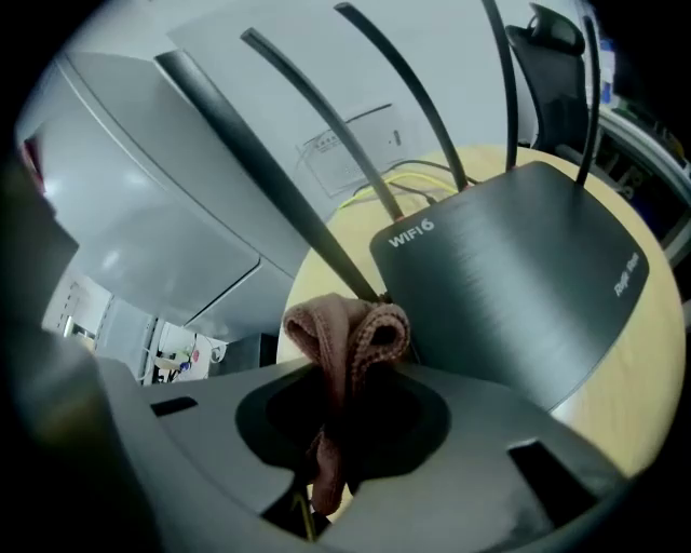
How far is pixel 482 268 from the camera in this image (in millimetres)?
91

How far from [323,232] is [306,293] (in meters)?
0.154

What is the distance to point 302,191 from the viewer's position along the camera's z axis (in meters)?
0.541

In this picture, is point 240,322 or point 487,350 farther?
point 240,322

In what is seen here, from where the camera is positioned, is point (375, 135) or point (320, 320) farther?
point (375, 135)

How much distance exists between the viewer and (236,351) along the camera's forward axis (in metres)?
0.541

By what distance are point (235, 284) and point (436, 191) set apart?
1.605ft

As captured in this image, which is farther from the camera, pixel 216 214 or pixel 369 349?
pixel 216 214

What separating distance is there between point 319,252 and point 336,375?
67mm

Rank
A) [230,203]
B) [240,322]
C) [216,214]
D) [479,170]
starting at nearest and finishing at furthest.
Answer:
[479,170]
[216,214]
[230,203]
[240,322]

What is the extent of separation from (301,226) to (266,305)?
49.6cm

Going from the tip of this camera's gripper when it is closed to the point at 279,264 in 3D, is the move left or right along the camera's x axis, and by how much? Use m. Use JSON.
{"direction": "left", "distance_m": 0.196}

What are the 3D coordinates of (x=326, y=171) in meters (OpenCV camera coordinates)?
(-0.067, -0.336, 0.484)

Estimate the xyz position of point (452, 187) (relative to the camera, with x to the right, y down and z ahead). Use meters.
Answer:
(0.152, -0.123, 0.193)

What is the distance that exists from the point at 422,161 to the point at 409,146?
0.988 feet

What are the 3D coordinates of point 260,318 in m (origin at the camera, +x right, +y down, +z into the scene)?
(-0.307, 0.162, 0.527)

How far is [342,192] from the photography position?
55.7 cm

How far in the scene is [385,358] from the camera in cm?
8.4

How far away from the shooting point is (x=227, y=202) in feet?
1.150

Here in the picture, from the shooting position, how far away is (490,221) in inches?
3.98

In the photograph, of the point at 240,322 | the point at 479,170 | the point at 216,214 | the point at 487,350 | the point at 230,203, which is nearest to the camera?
the point at 487,350

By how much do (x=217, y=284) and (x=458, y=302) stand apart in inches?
19.75

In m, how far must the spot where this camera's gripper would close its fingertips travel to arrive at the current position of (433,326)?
0.065

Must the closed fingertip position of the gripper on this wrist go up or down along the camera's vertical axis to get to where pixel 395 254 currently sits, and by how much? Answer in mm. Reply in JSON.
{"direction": "up", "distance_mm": 68}

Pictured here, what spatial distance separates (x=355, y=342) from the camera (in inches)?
3.28

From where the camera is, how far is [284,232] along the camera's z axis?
2.046 feet

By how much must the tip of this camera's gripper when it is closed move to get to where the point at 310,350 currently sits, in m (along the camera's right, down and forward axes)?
(-0.013, -0.009, -0.022)
